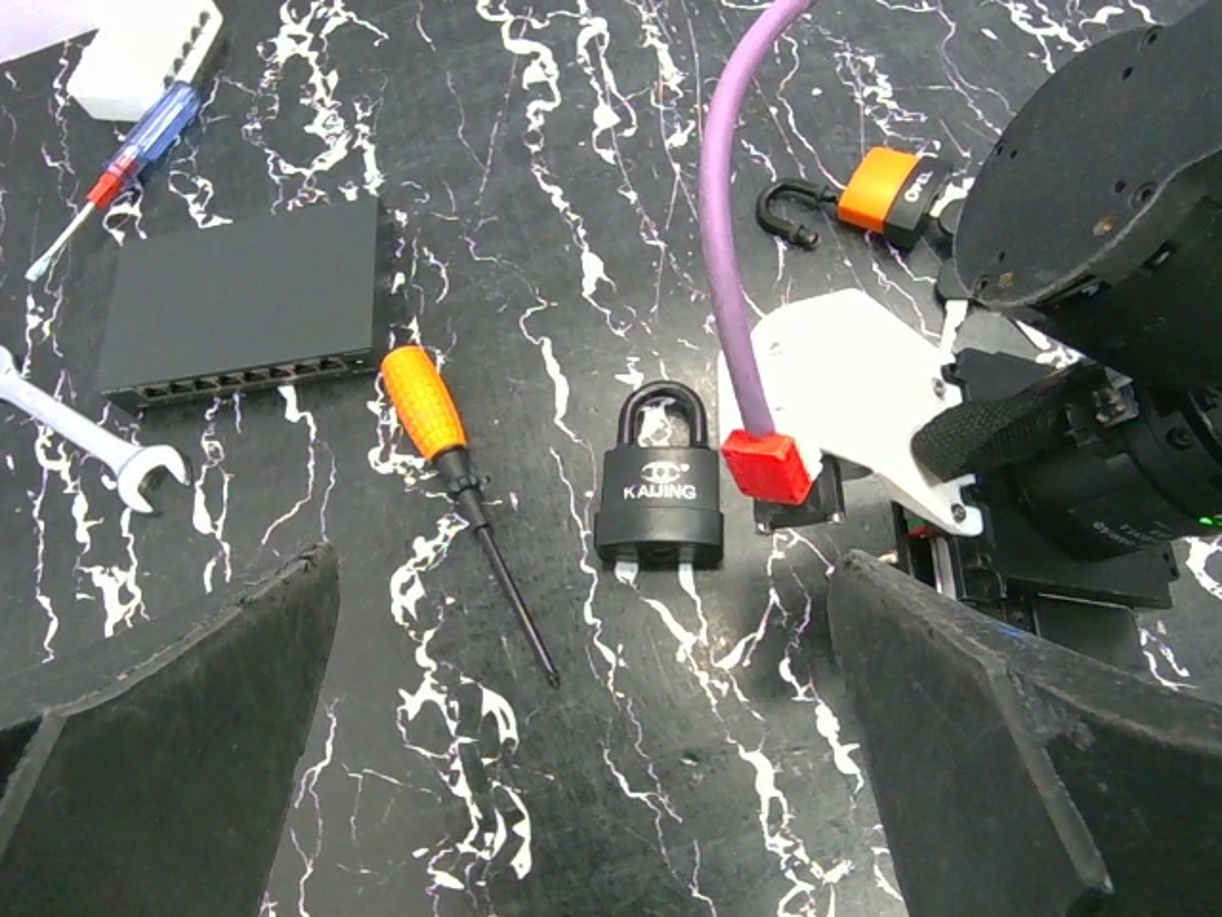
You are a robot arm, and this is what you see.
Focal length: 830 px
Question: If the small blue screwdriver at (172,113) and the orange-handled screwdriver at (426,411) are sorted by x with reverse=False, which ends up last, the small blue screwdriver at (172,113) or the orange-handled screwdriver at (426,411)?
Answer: the orange-handled screwdriver

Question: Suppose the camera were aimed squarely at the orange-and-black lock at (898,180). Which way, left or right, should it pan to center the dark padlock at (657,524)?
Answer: left

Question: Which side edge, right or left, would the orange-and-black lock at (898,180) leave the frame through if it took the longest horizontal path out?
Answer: left

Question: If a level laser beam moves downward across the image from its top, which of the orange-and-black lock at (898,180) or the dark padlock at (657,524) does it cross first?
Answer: the orange-and-black lock

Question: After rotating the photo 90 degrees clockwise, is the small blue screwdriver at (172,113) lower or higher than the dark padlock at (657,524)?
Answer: higher

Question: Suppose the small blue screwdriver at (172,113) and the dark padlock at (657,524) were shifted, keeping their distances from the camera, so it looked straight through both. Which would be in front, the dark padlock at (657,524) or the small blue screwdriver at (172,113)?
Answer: the dark padlock

